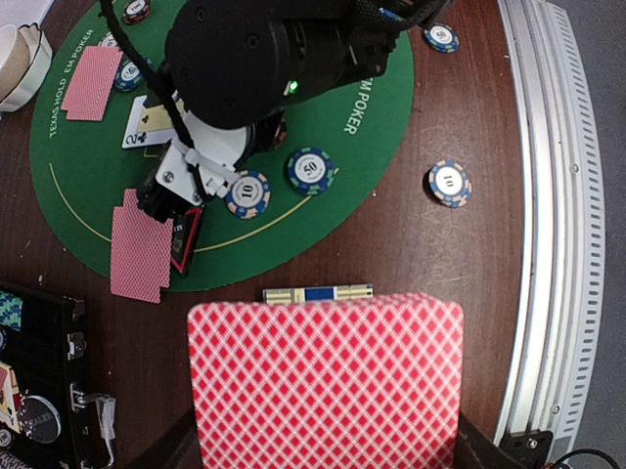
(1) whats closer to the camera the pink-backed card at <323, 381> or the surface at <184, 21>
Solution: The pink-backed card at <323, 381> is closer.
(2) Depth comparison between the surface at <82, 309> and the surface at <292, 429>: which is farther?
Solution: The surface at <82, 309> lies farther out.
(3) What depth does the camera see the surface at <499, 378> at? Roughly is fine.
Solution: 0.28 meters from the camera.
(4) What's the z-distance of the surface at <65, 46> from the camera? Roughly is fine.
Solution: The surface at <65, 46> sits about 0.31 meters away.
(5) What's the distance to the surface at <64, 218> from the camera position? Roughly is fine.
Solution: Estimated at 0.29 meters.
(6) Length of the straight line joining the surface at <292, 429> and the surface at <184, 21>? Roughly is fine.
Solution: It comes to 0.14 meters.
